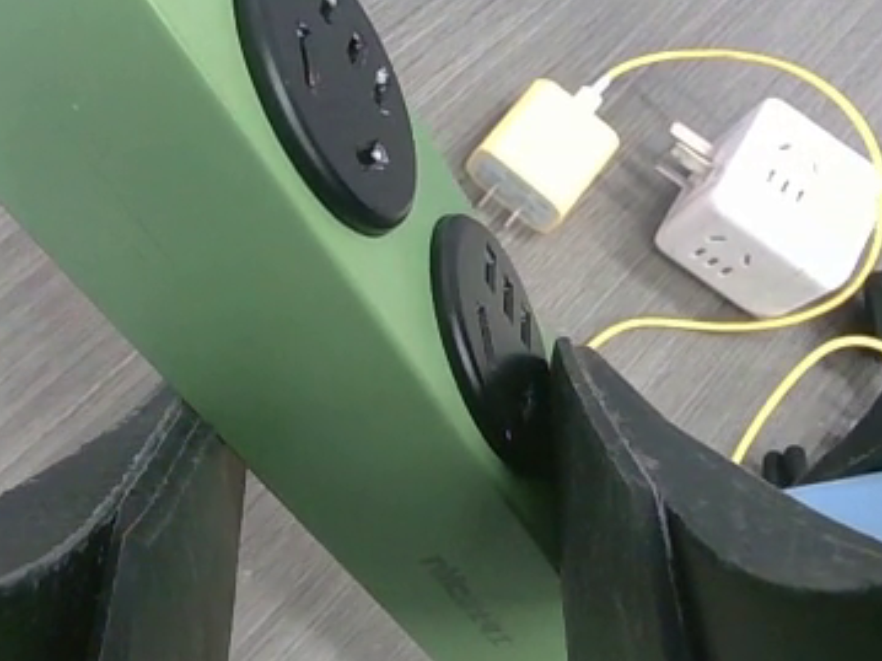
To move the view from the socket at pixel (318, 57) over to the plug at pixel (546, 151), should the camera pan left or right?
right
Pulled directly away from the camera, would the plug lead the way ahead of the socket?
yes
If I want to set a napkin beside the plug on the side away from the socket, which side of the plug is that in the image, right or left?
right
